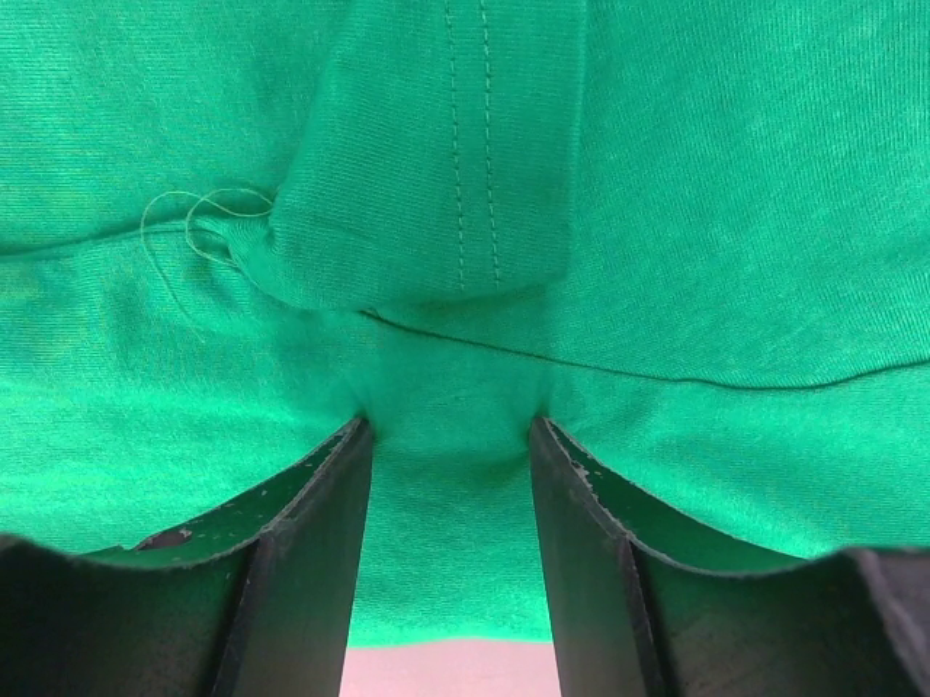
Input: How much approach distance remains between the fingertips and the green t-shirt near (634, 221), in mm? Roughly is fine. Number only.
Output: 15
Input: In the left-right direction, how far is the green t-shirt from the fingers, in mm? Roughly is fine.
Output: 39 to the right
